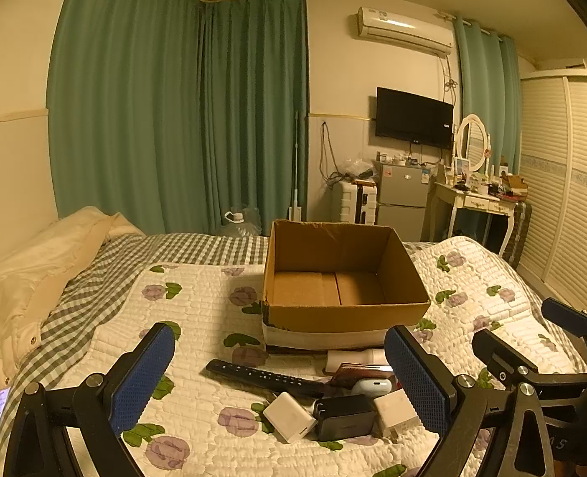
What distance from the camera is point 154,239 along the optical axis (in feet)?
2.053

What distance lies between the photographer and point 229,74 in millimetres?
1912

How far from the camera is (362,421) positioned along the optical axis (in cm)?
22.5

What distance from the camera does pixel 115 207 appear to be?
108.8 centimetres

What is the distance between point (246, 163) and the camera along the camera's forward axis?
2197 millimetres

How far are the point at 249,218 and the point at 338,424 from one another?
6.399ft

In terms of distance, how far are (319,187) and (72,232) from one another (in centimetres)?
194.2

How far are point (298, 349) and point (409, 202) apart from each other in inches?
69.01

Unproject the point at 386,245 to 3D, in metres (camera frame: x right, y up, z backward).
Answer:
(0.175, -0.011, -0.461)

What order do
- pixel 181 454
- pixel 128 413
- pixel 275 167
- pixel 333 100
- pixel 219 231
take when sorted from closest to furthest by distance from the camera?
1. pixel 128 413
2. pixel 181 454
3. pixel 219 231
4. pixel 333 100
5. pixel 275 167

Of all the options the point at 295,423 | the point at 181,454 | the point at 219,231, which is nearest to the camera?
the point at 181,454

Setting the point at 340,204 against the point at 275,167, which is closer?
the point at 340,204

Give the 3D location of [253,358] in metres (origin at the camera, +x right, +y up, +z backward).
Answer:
(-0.054, -0.165, -0.327)

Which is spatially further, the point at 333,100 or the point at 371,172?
the point at 333,100

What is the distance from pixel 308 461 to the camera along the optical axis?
0.612 ft

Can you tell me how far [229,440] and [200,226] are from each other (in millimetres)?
2126

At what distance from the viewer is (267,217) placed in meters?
2.343

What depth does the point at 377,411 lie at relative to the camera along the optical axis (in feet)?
0.802

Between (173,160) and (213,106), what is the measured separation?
2.458 ft

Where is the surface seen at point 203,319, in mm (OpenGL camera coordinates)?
(-141, -127, -372)

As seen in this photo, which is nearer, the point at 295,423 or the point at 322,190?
the point at 295,423

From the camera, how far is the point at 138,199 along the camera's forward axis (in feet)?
4.110

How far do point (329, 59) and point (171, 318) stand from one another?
2.270 metres
